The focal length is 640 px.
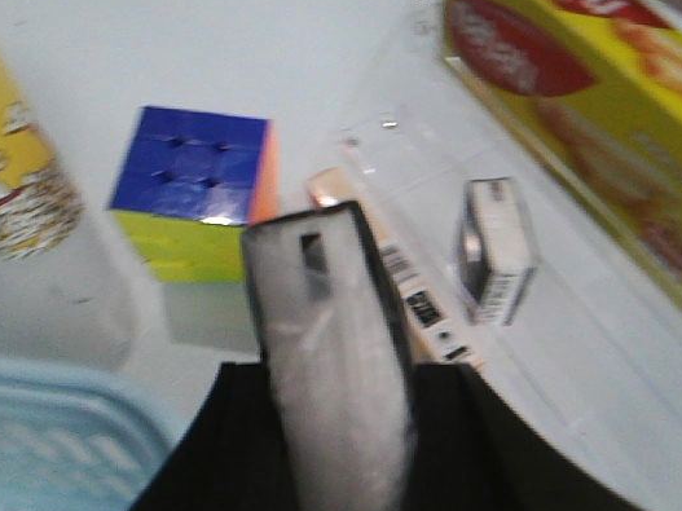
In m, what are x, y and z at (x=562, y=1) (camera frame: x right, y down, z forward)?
(0.094, -0.108, 0.272)

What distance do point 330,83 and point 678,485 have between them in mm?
395

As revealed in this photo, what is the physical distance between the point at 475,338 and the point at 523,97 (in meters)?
0.131

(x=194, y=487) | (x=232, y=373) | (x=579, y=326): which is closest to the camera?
(x=194, y=487)

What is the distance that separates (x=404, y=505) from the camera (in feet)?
0.299

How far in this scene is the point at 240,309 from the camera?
0.455 meters

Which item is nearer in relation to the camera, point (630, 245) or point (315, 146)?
point (630, 245)

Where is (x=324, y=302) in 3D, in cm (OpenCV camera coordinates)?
(-0.3, 0.8, 10.4)

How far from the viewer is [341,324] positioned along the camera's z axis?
4.01 inches

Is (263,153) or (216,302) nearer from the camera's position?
(263,153)

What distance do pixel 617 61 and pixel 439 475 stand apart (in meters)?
0.220

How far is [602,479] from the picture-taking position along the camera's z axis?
406 millimetres

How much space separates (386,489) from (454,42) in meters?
0.304

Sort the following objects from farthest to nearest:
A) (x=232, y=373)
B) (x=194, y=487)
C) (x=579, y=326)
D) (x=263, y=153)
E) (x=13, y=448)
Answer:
(x=579, y=326) → (x=263, y=153) → (x=13, y=448) → (x=232, y=373) → (x=194, y=487)

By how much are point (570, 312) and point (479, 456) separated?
392mm

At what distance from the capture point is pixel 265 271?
0.352ft

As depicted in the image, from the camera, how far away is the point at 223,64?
1.851ft

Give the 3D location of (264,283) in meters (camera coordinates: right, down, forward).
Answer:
(-0.013, 0.005, 0.106)

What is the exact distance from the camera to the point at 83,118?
20.99 inches

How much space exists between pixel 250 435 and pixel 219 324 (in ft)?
1.185

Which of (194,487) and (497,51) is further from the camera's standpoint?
(497,51)

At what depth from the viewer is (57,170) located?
0.445m

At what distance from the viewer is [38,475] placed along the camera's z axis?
353 mm
